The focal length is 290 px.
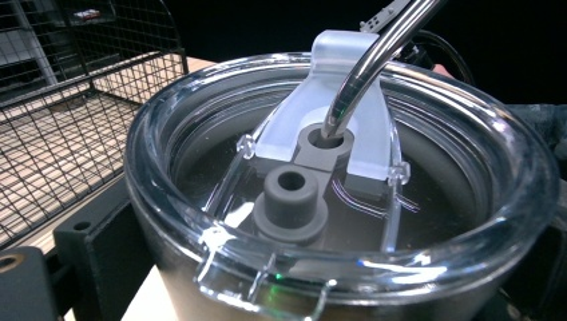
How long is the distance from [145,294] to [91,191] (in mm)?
129

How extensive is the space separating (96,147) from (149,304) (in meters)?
0.216

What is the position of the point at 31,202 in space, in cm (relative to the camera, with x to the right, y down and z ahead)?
(-22.6, 3.7, 25.8)

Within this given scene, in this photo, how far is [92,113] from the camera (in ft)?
1.295

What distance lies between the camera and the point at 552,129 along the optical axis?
0.298 m

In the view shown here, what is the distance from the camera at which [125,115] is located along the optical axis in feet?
1.277

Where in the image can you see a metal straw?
(375, 60)

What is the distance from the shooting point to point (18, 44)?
1.705m

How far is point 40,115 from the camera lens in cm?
38.5

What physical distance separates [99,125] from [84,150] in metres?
0.056

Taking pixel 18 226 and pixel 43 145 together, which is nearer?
pixel 18 226

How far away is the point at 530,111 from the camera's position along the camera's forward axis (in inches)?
12.10

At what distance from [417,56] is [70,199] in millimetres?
377

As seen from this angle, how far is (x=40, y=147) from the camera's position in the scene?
325 mm

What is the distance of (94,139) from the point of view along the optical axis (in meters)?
0.341

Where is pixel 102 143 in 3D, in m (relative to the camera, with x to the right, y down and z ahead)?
(-0.209, -0.020, 0.333)
